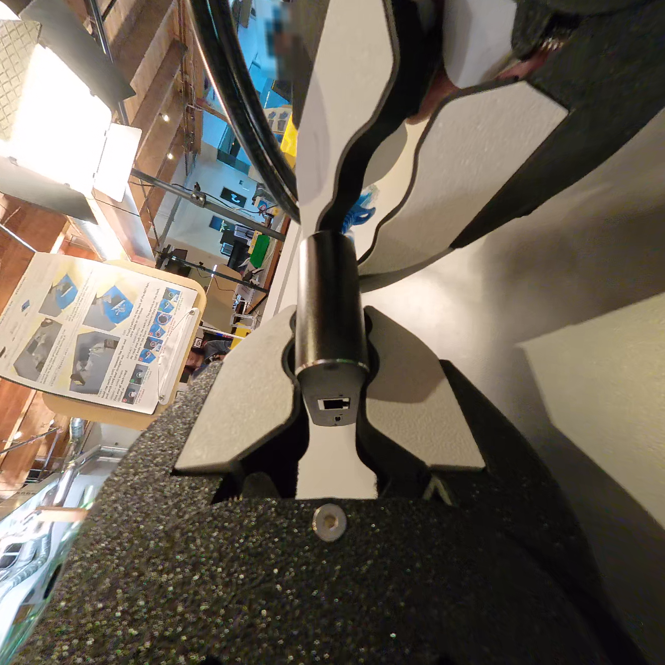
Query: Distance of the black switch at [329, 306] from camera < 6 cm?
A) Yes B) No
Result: B
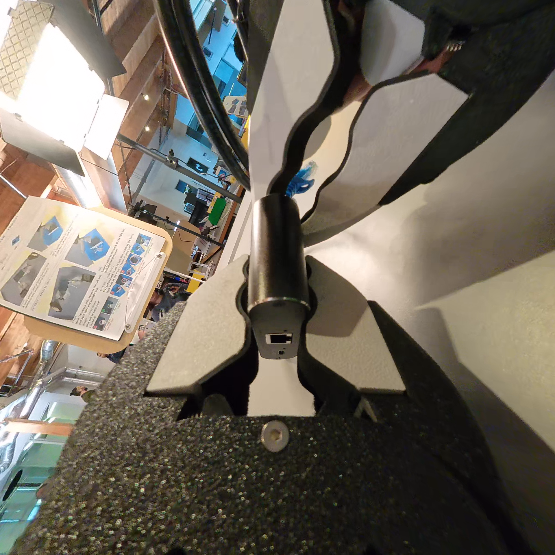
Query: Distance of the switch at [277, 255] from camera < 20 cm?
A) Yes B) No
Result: A
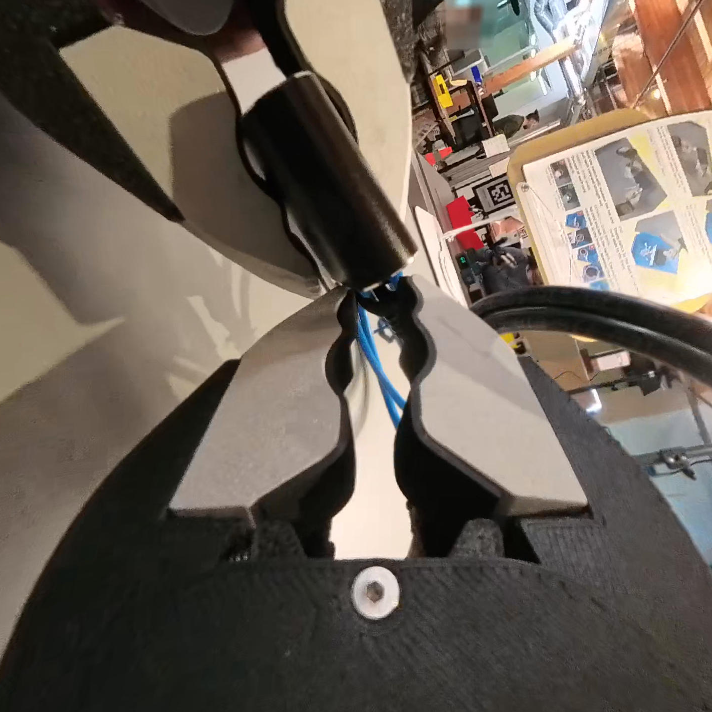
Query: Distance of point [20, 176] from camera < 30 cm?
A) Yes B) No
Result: A
